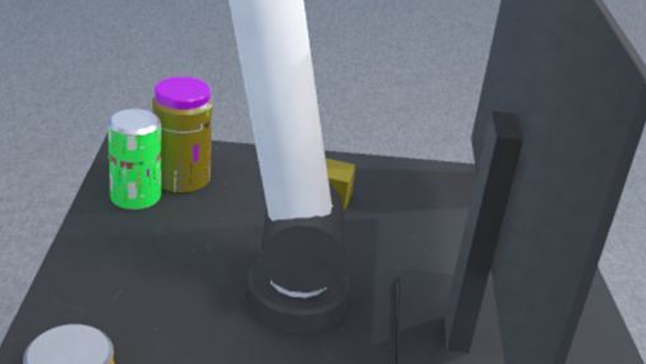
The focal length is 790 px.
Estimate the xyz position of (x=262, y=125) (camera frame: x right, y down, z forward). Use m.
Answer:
(-0.061, -0.056, 0.789)

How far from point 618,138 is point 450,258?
0.57m

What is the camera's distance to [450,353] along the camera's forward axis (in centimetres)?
88.2

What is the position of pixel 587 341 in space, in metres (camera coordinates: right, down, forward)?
(0.308, 0.185, 0.936)

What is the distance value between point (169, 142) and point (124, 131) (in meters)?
0.08

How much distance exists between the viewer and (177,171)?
108.2cm

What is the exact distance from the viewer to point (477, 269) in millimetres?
824

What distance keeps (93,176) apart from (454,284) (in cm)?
54.1

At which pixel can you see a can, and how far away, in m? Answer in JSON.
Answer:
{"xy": [134, 159], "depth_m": 1.018}

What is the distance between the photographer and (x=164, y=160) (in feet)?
3.54

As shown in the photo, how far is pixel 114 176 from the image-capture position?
1.04 metres

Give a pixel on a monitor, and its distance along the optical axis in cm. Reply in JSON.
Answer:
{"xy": [529, 198], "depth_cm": 69.7}

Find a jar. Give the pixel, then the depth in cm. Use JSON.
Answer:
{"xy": [183, 133], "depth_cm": 105.2}

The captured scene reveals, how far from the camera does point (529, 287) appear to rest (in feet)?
2.17

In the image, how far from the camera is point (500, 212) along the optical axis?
0.79m

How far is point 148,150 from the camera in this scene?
1.02m
